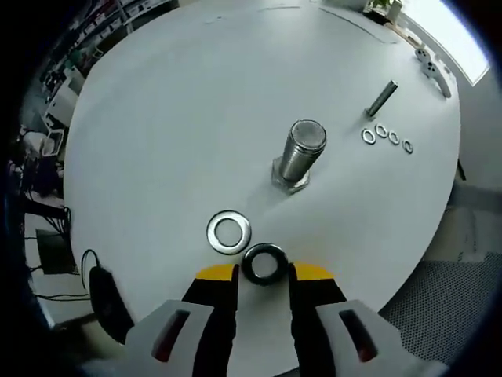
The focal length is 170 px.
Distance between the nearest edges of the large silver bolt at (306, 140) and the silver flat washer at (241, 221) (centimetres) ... 3.5 centimeters
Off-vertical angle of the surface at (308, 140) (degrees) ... 87 deg
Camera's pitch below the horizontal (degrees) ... 77 deg
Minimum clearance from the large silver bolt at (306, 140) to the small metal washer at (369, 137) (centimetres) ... 8.1 centimeters
